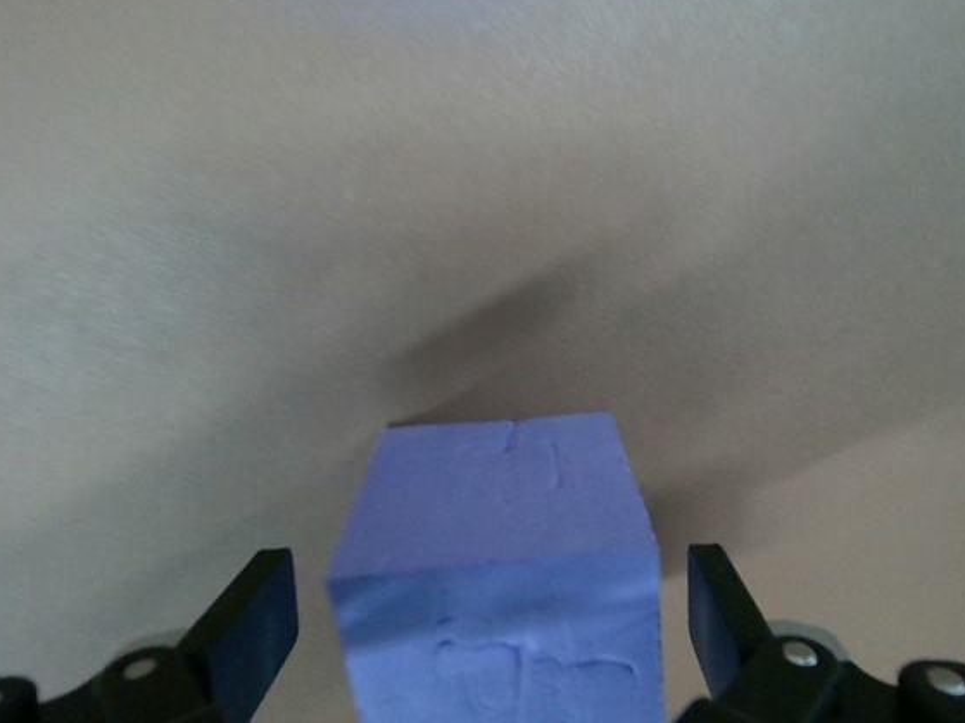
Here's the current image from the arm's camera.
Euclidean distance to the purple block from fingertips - 1.9in
